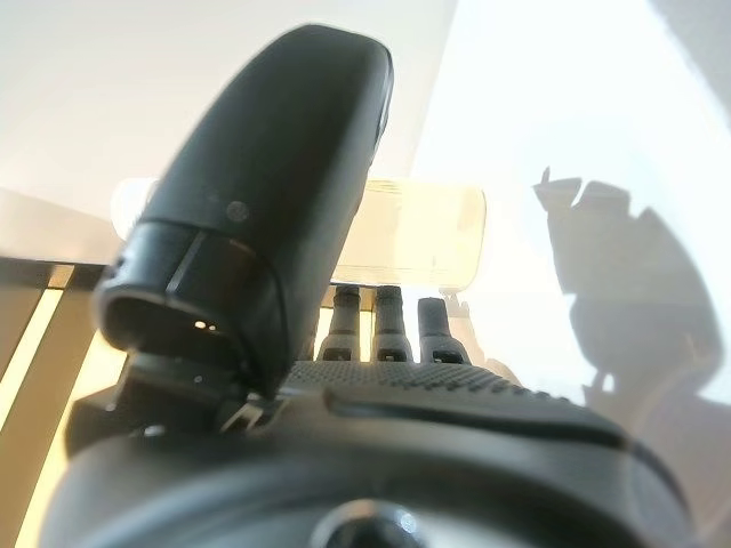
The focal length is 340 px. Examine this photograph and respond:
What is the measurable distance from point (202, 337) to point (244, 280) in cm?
1.2

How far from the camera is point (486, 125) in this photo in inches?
7.85

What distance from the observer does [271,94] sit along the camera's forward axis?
6.3 cm

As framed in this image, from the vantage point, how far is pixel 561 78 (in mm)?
133

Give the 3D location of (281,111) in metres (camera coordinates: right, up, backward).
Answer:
(-0.010, 0.028, -0.061)

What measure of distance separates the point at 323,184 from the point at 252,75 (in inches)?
0.99

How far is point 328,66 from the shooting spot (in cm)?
7.1

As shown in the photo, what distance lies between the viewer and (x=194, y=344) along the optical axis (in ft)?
0.18

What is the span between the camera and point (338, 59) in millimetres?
73

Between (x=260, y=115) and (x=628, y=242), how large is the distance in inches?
4.08

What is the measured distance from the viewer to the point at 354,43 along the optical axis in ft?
0.25

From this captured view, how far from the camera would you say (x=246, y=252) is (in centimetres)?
5.1

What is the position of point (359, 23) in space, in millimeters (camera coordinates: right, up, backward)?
(17, 202, -283)
